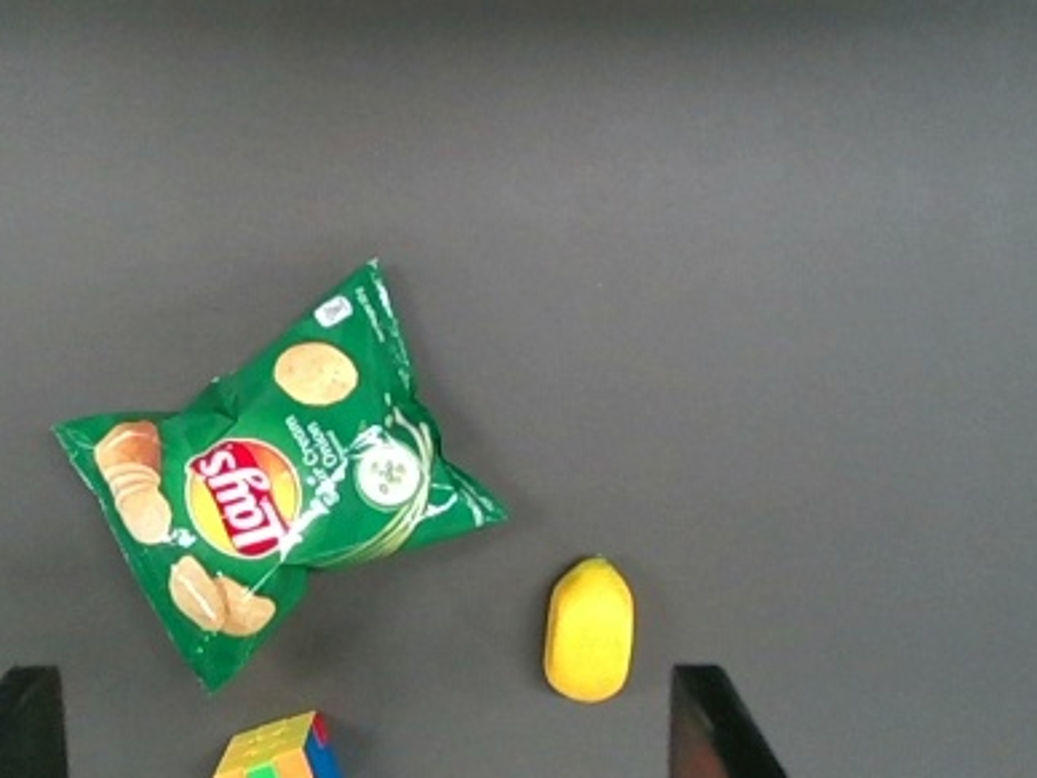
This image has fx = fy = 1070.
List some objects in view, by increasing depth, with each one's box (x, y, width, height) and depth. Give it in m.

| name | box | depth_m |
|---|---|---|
| green chip bag | [56, 262, 449, 428] | 0.555 |
| yellow plastic object | [545, 556, 88, 147] | 0.575 |

